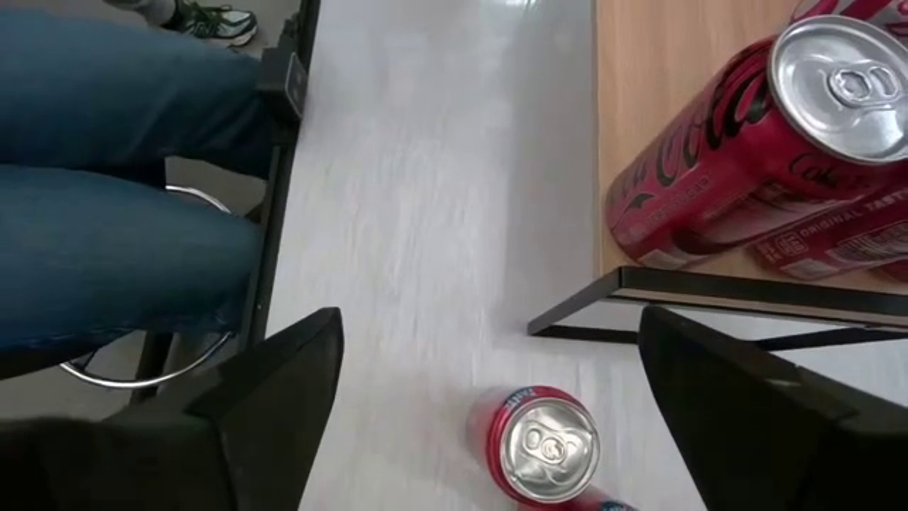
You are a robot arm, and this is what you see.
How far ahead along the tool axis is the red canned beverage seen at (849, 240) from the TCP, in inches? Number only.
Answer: 3.8
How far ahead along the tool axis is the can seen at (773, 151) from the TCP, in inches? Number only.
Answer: 2.2
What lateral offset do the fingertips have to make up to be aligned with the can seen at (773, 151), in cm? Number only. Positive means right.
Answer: 9.5
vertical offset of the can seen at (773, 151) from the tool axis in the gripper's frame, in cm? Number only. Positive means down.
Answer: -3.6
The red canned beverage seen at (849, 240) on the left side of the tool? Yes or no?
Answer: No
